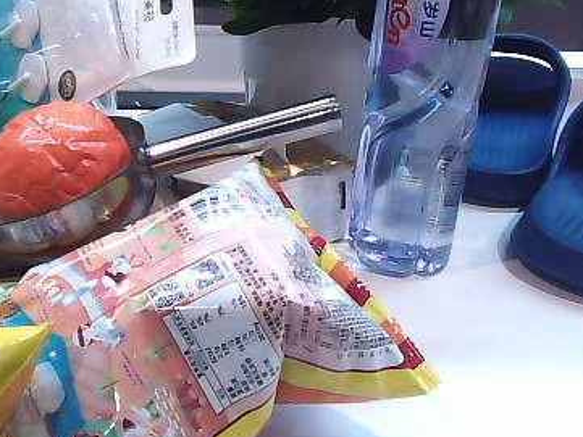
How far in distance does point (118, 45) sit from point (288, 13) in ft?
0.317

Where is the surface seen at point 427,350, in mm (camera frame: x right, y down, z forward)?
(68, 67, 389)

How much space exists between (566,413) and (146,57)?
26.6 cm

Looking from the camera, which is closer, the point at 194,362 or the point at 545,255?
the point at 194,362

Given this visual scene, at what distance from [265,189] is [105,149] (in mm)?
81

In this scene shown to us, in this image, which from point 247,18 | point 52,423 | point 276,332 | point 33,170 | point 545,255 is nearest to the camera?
point 52,423

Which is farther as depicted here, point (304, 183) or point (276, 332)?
point (304, 183)

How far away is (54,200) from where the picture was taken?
0.331 meters

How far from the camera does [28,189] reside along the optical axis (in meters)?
0.330

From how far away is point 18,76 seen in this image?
43.2 centimetres

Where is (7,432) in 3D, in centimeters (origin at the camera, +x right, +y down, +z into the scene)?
(-10.3, 7.8, 26.4)

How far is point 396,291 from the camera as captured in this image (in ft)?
1.419

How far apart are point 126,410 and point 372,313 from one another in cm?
10.7

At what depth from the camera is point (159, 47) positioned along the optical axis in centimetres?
37.6

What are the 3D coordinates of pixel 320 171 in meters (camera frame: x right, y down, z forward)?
(0.017, -0.028, 0.439)

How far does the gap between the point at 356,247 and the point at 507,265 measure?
9.3cm

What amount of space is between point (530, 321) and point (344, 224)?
11.8 cm

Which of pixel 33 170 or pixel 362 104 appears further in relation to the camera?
pixel 362 104

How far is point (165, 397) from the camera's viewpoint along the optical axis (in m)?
0.267

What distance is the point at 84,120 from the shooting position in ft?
1.148

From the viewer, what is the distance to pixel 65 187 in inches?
13.10

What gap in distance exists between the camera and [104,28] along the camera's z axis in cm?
38.9

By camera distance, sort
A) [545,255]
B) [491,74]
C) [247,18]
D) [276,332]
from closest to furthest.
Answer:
[276,332], [247,18], [545,255], [491,74]
